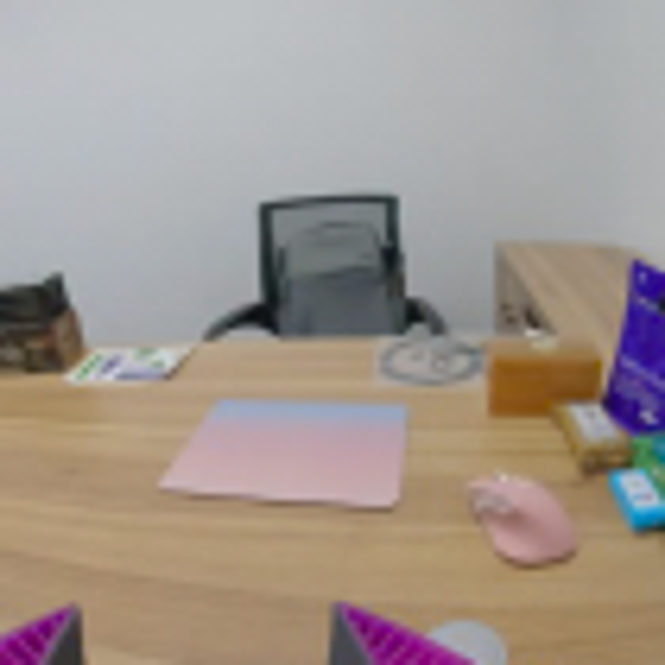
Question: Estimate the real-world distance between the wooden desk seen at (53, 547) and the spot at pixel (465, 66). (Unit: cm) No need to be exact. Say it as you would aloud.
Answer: One hundred eighty-seven centimetres.

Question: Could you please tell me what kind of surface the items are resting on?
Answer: A light wooden desk

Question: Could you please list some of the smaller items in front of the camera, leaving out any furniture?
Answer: Pink mouse, pink and blue mat, orange-brown block, purple package, small packets

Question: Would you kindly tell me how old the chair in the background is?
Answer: I'm sorry, but the chair's age can't be told from the photo.

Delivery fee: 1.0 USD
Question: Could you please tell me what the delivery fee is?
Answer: 1.0 USD

